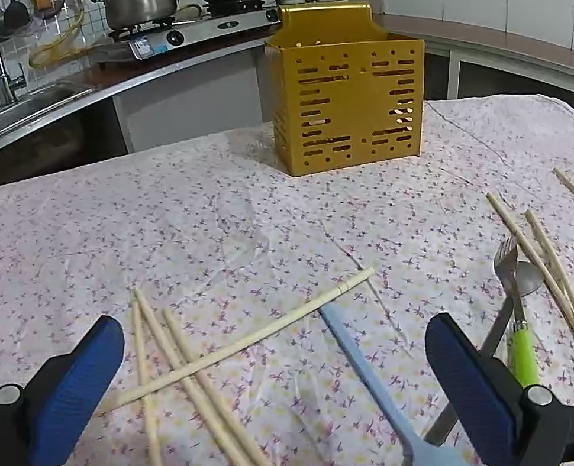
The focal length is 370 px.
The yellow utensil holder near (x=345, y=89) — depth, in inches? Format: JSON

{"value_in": 12.8}

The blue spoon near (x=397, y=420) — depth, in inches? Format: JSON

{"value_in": 6.6}

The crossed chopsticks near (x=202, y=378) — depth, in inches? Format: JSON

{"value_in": 7.6}

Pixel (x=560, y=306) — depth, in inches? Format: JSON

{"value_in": 8.2}

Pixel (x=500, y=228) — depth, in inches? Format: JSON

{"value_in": 10.9}

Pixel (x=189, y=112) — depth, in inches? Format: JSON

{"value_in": 42.6}

